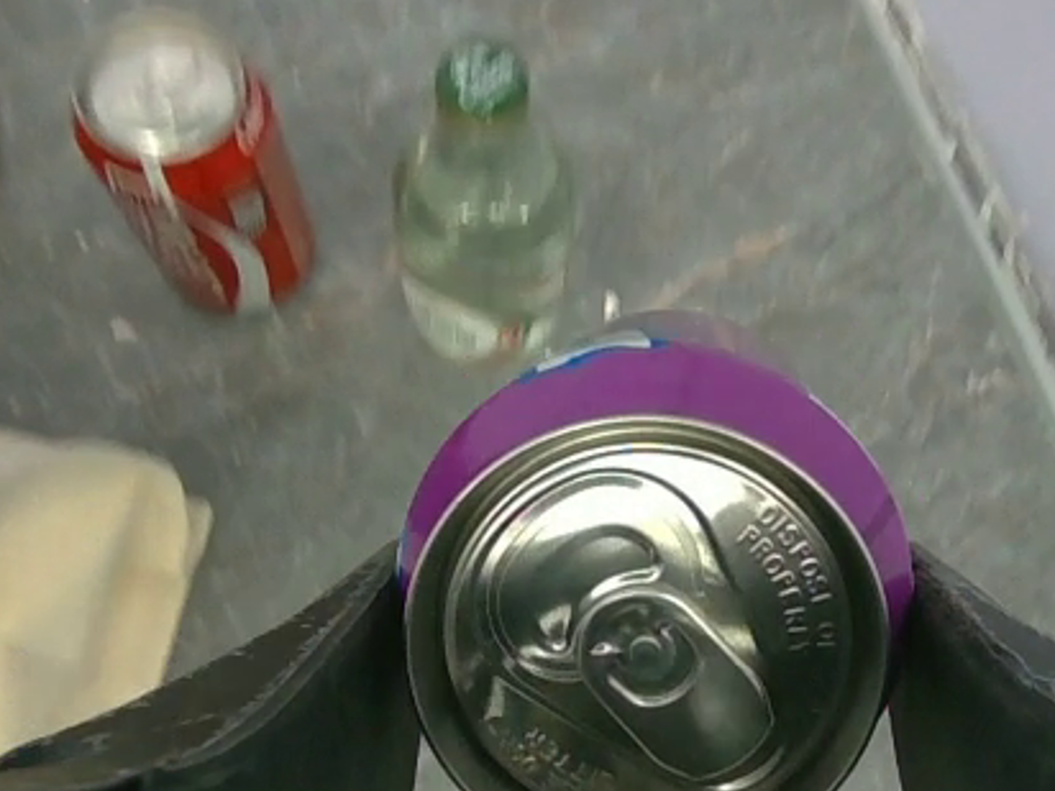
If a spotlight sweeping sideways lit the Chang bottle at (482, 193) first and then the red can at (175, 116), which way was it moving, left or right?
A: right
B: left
B
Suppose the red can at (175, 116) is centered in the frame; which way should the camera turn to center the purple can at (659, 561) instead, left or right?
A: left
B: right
B
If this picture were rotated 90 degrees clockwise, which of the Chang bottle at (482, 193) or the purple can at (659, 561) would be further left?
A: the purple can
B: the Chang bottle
A
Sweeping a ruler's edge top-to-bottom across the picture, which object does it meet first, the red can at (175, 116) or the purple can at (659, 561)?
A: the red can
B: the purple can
A
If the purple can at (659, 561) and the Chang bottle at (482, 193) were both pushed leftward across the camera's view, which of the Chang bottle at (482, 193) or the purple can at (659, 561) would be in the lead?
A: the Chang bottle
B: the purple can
A
